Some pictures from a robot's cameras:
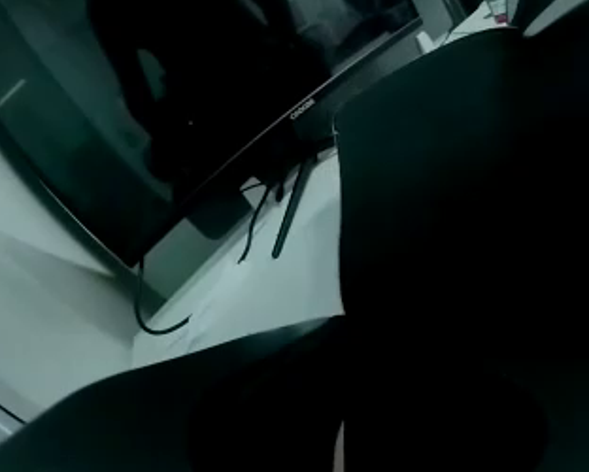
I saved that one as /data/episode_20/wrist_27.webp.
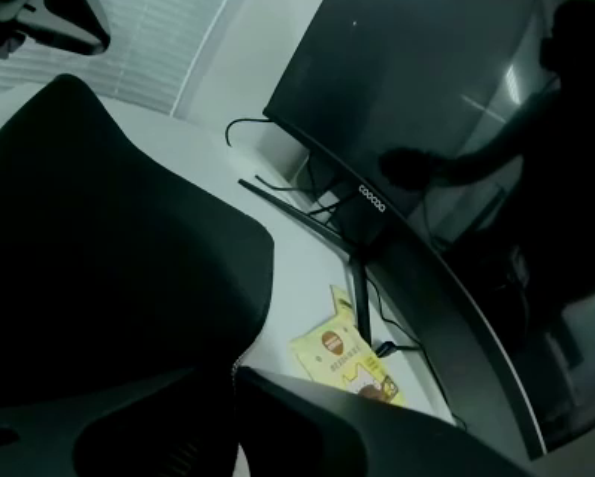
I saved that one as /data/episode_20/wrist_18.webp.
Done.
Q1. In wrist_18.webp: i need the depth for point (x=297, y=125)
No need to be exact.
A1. 38 cm.

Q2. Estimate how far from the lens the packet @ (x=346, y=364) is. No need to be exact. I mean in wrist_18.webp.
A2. 18 cm.

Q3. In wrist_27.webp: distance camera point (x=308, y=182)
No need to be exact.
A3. 47 cm.

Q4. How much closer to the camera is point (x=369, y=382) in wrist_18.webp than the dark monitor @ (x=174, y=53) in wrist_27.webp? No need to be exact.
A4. 12 cm.

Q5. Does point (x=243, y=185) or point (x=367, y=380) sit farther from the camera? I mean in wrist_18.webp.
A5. Point (x=243, y=185).

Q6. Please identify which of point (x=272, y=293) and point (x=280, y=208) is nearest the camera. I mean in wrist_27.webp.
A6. Point (x=272, y=293).

